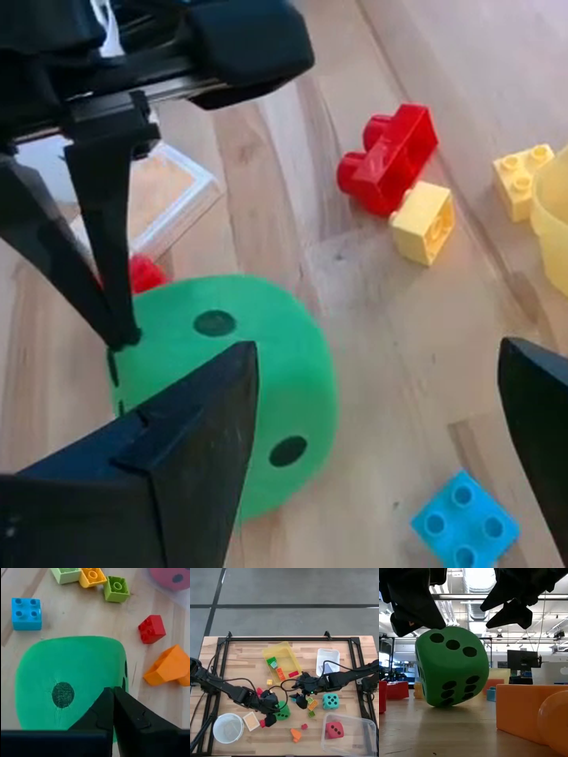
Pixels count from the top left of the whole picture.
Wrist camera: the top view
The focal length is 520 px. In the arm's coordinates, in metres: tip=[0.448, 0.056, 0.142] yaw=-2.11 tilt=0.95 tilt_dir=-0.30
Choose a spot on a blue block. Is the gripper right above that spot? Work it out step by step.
Blue block: pixel (464, 521)
Spot straight below the gripper: (461, 480)
Error right in the image ≈ -0.002 m
Error up in the image ≈ -0.015 m
Image right, in the arm's axes = (cos(yaw), sin(yaw)) = (cos(-2.11), sin(-2.11)) = (-0.513, -0.858)
Image up, in the arm's axes = (-sin(yaw), cos(yaw)) = (0.858, -0.513)
Move = error right * image right + error up * image up = -0.002 * (-0.513, -0.858) + (-0.015) * (0.858, -0.513) = (-0.012, 0.009) m
Goal = tip + move = (0.448, 0.056) + (-0.012, 0.009) = (0.436, 0.065) m
Distance to move = sqrt((-0.012)^2 + 0.009^2) = 0.015 m
Lined up (within 0.02 m)? 0.015 < 0.02, so yes
